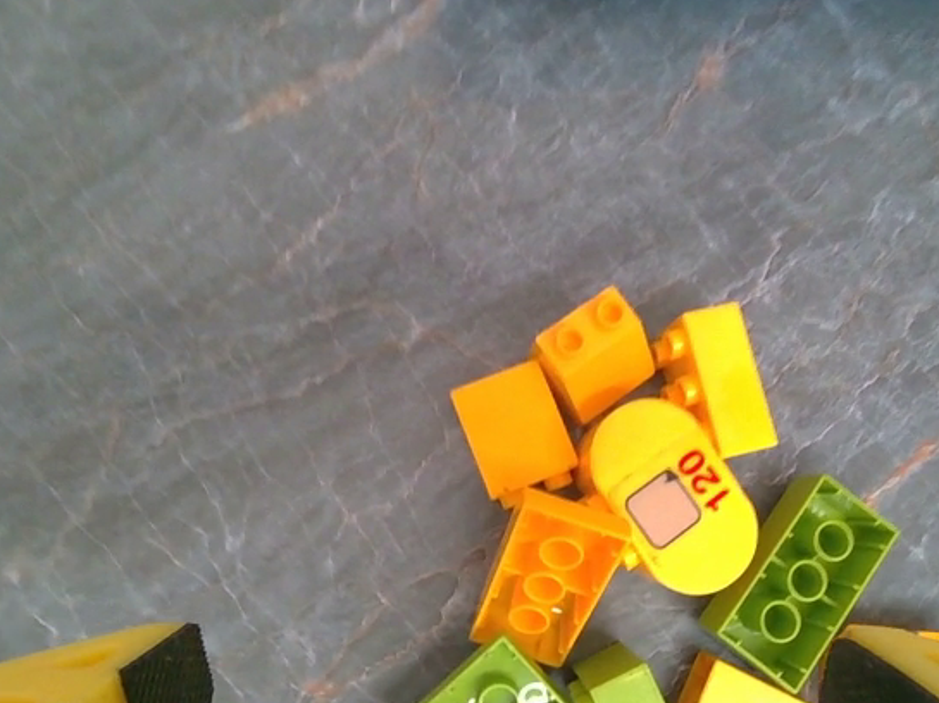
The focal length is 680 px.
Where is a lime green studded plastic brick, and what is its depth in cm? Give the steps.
Pixel: (822, 543)
Opposite edges: (746, 658), (856, 498)
Span in the image = sqrt((856 - 746)^2 + (658 - 498)^2) = 194 px
Physical span: about 6.4 cm
Depth = focal length * physical span / span in the image = 680 * 6.4 / 194 = 22.4 cm
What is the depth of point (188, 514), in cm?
22.6
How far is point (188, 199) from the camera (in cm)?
24.2
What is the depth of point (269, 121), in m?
0.25
